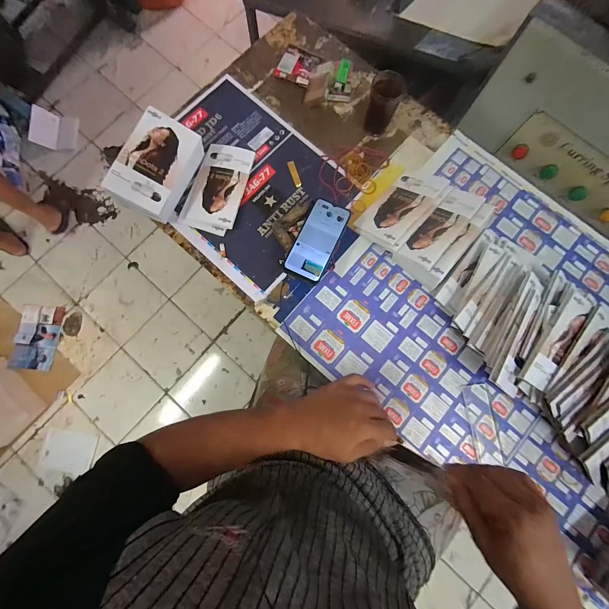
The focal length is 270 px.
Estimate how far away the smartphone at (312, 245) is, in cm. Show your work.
Opposite edges: (335, 205), (299, 277)
Real size parallel to the image plane ≈ 15.0 cm
Size in pixels = √((335 - 299)² + (277 - 205)²) = 80 px
Depth = focal length × real size / size in pixels = 270 × 15.0 / 80 = 50.6 cm
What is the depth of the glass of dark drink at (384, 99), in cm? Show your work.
Opposite edges: (396, 72), (366, 133)
Real size parallel to the image plane ≈ 13.9 cm
Size in pixels = √((396 - 366)² + (133 - 72)²) = 68 px
Depth = focal length × real size / size in pixels = 270 × 13.9 / 68 = 55.2 cm
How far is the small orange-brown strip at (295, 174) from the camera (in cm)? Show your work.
Opposite edges: (289, 161), (299, 187)
Real size parallel to the image plane ≈ 6.0 cm
Size in pixels = √((299 - 289)² + (187 - 161)²) = 28 px
Depth = focal length × real size / size in pixels = 270 × 6.0 / 28 = 57.9 cm
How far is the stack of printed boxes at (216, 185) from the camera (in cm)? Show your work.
Opposite edges: (232, 146), (202, 230)
Real size parallel to the image plane ≈ 18.6 cm
Size in pixels = √((232 - 202)² + (230 - 146)²) = 89 px
Depth = focal length × real size / size in pixels = 270 × 18.6 / 89 = 56.4 cm
